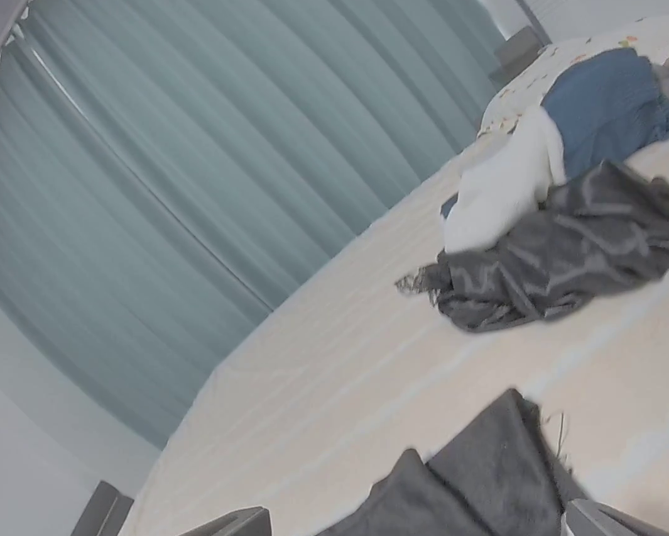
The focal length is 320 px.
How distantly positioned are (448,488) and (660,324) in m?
0.162

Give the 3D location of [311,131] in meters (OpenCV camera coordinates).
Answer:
(-0.120, -0.627, 1.526)

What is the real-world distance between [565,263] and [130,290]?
216.0 cm

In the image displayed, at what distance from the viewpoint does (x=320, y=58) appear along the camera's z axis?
1425 mm

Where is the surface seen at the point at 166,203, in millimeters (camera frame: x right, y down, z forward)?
(-876, -356, 1691)

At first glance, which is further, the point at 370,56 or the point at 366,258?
the point at 370,56

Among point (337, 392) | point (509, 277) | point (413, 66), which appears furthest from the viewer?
point (413, 66)

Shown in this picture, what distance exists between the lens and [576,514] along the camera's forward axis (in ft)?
0.185

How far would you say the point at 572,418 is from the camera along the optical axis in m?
0.132

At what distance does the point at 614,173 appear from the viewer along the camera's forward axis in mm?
178

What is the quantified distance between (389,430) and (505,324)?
133 mm

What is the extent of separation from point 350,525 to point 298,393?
30.4 cm

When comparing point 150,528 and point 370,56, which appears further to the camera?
point 370,56

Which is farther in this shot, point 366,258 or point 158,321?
point 158,321

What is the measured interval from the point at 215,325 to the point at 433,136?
151.1cm

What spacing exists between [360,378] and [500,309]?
0.601 ft

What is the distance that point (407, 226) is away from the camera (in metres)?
0.798

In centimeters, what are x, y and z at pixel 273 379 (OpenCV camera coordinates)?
(-12.9, 21.9, 64.3)

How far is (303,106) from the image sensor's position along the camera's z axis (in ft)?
4.908

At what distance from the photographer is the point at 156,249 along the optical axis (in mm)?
1767

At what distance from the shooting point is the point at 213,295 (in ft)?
5.938

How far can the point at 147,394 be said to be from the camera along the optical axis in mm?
2098

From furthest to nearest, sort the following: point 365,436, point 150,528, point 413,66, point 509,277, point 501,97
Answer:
point 413,66, point 501,97, point 150,528, point 365,436, point 509,277
